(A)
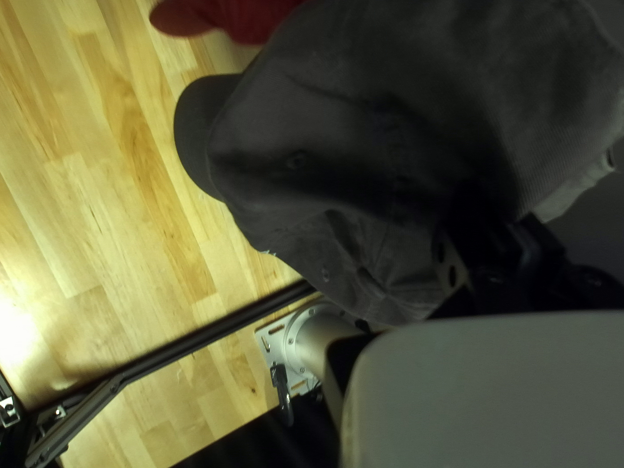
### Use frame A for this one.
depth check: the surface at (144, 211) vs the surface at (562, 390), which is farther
surface at (144, 211)

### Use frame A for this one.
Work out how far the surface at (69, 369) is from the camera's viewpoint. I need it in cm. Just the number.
58

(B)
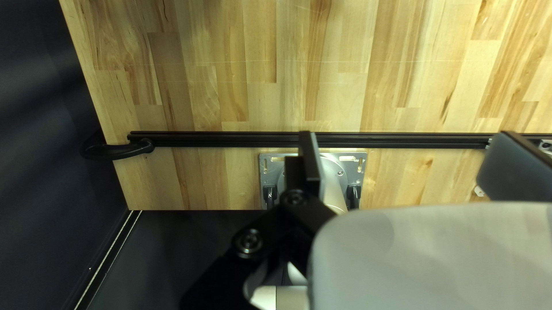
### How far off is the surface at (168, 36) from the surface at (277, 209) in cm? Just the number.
41

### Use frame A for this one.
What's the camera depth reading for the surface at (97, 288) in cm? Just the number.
58

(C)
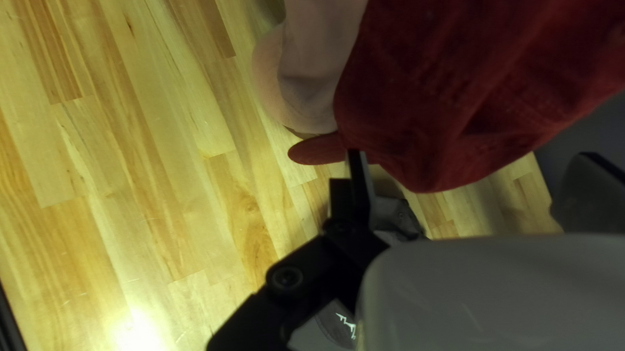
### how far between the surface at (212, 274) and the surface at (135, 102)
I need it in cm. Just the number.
23

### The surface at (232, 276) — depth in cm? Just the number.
42

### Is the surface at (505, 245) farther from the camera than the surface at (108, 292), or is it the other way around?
surface at (108, 292)

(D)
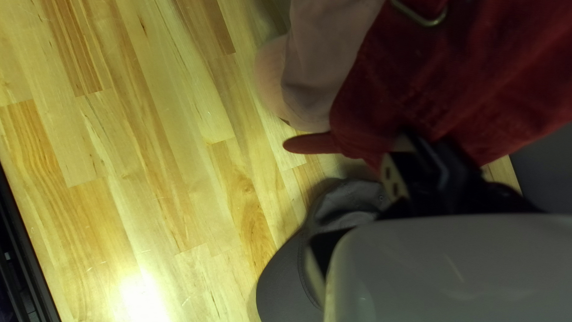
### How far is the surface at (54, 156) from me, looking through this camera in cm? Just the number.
41

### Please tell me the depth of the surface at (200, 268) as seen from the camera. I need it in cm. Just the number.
43

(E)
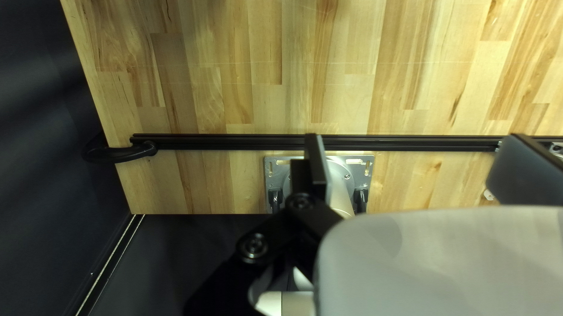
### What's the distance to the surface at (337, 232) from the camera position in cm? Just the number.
7

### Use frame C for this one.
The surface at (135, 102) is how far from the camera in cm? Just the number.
42

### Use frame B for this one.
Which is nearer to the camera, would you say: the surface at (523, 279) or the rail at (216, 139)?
surface at (523, 279)

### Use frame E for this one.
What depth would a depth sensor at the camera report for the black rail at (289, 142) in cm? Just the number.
51

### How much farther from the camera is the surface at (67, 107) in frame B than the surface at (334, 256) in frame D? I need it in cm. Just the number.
49

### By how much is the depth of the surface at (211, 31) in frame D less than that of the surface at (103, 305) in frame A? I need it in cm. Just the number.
10

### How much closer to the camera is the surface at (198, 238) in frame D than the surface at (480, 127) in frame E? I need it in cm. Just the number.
7

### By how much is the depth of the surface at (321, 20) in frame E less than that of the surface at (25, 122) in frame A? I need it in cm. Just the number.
12

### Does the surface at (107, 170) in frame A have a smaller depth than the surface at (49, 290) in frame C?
No.

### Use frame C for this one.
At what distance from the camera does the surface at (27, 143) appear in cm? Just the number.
38

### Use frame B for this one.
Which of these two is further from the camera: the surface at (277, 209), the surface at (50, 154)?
surface at (50, 154)

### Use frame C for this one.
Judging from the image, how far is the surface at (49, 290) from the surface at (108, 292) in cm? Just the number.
6

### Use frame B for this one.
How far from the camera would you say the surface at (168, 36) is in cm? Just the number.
43

